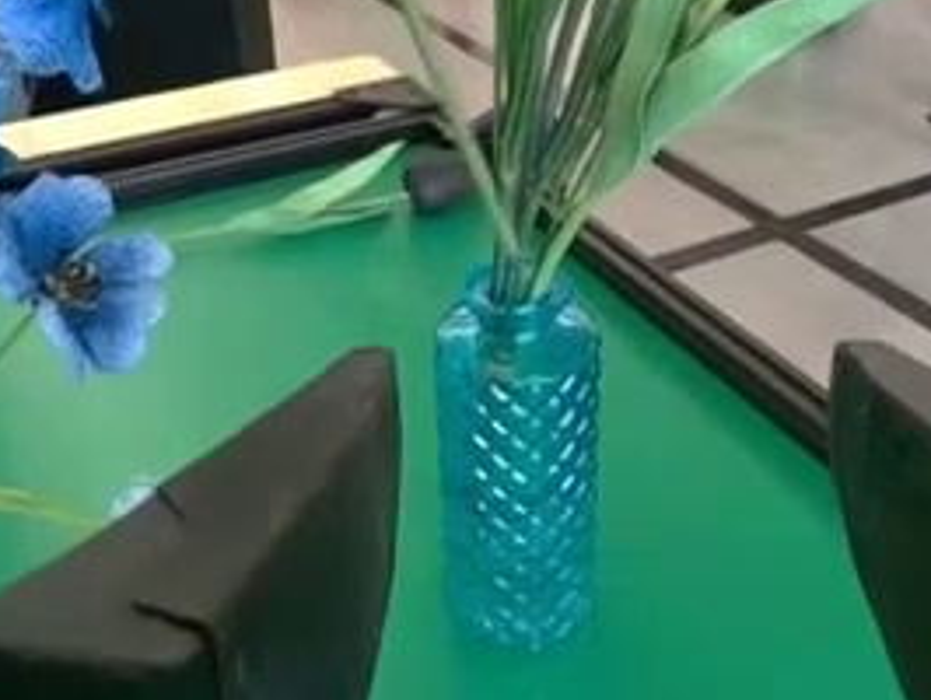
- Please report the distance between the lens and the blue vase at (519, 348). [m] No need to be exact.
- about 0.35 m
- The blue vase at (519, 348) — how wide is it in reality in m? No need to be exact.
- about 0.05 m
